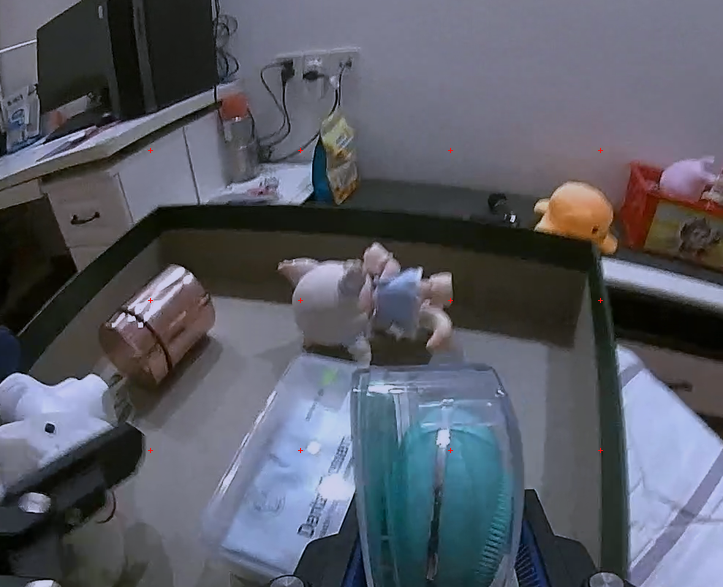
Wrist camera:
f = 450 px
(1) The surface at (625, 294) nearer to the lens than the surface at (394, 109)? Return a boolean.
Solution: True
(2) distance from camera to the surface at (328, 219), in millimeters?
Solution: 256 millimetres or so.
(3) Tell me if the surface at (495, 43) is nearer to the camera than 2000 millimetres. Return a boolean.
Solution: True
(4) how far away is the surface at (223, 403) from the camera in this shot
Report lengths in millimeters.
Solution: About 210 millimetres from the camera.
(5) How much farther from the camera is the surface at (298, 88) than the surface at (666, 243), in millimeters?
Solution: It's 308 millimetres farther away.
